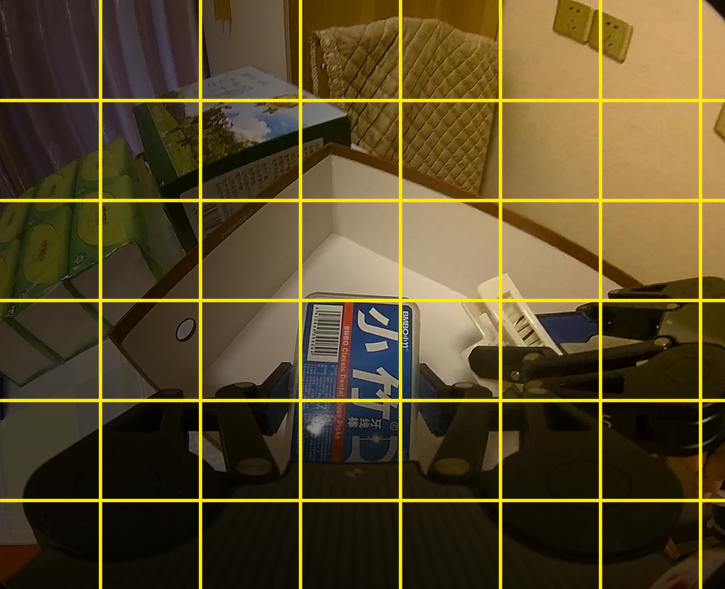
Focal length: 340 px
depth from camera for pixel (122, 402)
Roughly 245 mm from the viewpoint.
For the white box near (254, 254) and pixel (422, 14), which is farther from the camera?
Pixel (422, 14) is further.
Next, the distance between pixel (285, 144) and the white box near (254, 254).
I'd say 111 mm.
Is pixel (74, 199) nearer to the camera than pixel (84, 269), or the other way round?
Pixel (84, 269) sits closer.
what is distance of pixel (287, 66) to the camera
The depth is 443 mm.
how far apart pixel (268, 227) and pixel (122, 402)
Around 213 mm, point to point.
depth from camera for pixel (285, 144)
The camera is 290 mm from pixel (285, 144).
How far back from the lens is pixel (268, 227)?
Close to 265 mm.
